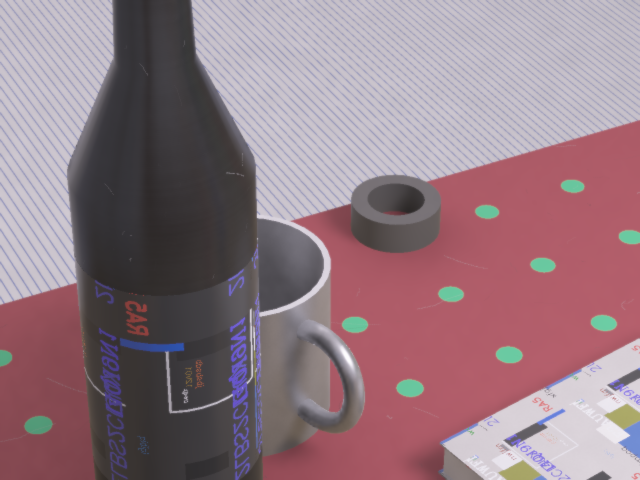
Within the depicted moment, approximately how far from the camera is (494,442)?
85.2cm

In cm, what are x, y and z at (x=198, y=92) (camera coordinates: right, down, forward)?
(-4.7, -5.7, 70.4)

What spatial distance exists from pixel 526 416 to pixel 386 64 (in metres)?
2.07

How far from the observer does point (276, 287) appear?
909 millimetres

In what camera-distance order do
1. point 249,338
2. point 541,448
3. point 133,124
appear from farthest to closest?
point 541,448 → point 249,338 → point 133,124

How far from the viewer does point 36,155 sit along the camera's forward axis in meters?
2.69

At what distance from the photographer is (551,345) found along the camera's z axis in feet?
3.09

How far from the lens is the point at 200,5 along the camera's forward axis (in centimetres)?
307.3

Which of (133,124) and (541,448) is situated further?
(541,448)

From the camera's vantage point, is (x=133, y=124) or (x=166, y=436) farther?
(x=166, y=436)

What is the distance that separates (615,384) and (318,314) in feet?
0.50

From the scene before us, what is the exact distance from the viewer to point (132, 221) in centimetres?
70.7

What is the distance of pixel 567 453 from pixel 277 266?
0.17 meters

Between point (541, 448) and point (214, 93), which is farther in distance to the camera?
point (541, 448)

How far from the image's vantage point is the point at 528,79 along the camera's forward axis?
2871 mm

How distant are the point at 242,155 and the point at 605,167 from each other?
0.41m

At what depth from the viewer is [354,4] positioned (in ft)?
10.09

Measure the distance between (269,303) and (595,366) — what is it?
0.16 metres

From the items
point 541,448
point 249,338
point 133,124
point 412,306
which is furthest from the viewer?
point 412,306

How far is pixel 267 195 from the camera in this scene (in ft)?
8.54

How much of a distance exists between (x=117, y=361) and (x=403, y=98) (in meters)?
2.10

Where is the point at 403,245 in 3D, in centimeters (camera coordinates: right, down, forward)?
(4.6, 0.3, 100.6)

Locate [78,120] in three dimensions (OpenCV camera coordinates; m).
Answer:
(-0.365, -0.181, 2.769)
